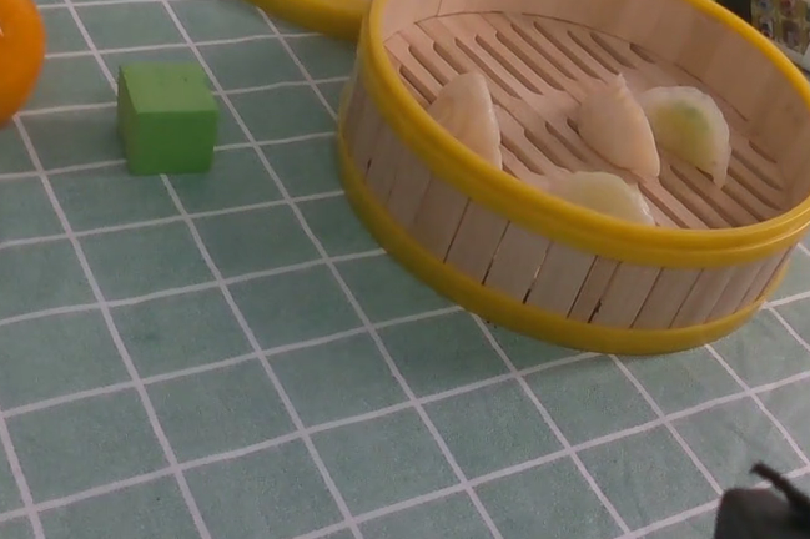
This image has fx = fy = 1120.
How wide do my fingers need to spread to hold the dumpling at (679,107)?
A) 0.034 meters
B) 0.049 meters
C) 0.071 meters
A
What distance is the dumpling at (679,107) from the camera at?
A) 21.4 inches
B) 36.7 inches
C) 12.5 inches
A
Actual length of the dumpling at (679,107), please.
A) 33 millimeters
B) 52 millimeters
B
